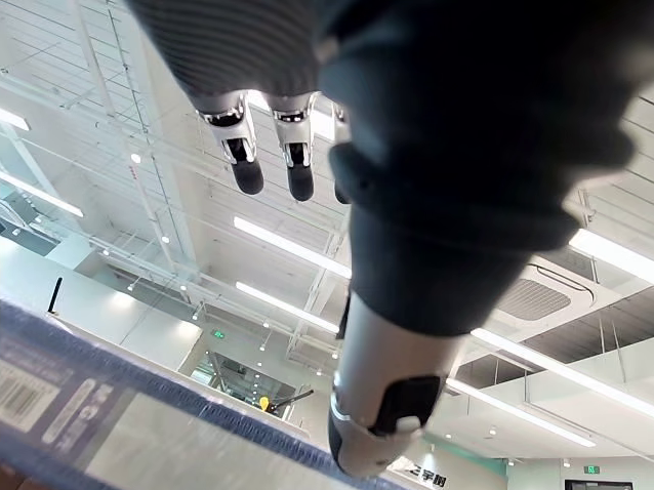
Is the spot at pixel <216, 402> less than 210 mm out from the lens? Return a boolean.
true
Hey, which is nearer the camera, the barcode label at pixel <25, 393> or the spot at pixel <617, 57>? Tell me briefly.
The closer one is the spot at pixel <617, 57>.
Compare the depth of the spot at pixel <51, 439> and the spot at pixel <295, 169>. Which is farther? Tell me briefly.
That's the spot at pixel <295, 169>.
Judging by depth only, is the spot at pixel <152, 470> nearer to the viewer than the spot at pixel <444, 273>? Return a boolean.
false
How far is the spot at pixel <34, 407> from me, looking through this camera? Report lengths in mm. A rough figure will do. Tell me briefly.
Depth: 115 mm.
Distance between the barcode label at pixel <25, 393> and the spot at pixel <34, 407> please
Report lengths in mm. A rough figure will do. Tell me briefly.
Around 6 mm, point to point.
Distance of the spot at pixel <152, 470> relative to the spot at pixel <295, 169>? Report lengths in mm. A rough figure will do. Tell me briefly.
Estimated: 159 mm.
